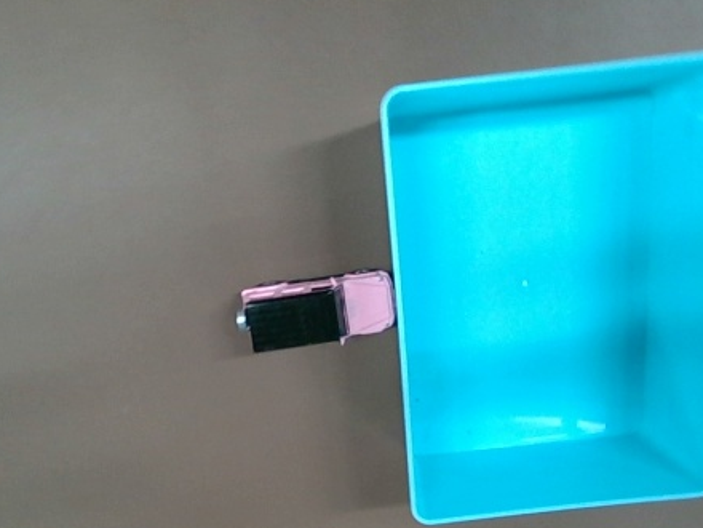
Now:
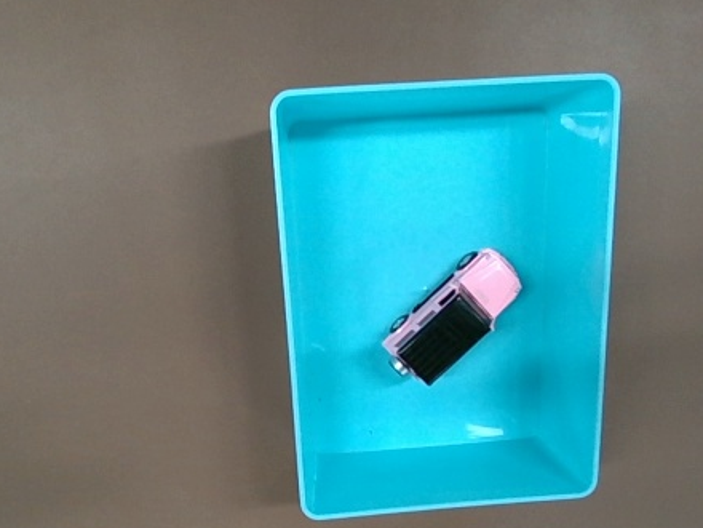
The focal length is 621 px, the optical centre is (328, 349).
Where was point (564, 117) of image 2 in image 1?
[677, 100]
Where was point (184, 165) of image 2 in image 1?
[280, 168]
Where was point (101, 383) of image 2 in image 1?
[199, 391]
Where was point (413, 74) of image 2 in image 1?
[513, 62]
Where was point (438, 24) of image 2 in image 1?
[539, 9]
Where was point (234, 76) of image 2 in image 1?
[329, 73]
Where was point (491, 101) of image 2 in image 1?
[603, 87]
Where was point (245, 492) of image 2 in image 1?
[343, 495]
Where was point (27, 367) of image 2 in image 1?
[126, 377]
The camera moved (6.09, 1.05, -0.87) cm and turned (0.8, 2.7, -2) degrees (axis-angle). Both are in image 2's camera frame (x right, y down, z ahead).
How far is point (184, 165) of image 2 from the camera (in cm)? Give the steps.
In image 1: (280, 168)
Lens distortion: small
Corrected for the turn = (280, 168) rotated by (-0.8, -2.7, 2) degrees = (257, 175)
Shift in x = 257 − 184 = 73 px
Pixels from centre = 257 − 328 = -71 px
Depth = (focal length × move right − pixels from centre × move ahead) ÷ shift = (621 × 6.09 − (-71) × (-0.87)) ÷ 73 = (3781.89 − 61.77) ÷ 73 = 3720.12 ÷ 73 = 51.0 cm
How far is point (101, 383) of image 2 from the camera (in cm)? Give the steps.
In image 1: (199, 391)
Lens distortion: small
Corrected for the turn = (199, 391) rotated by (-0.8, -2.7, 2) degrees = (166, 395)
Shift in x = 166 − 101 = 65 px
Pixels from centre = 166 − 328 = -162 px
Depth = (focal length × move right − pixels from centre × move ahead) ÷ shift = (621 × 6.09 − (-162) × (-0.87)) ÷ 65 = (3781.89 − 140.94) ÷ 65 = 3640.95 ÷ 65 = 56.0 cm
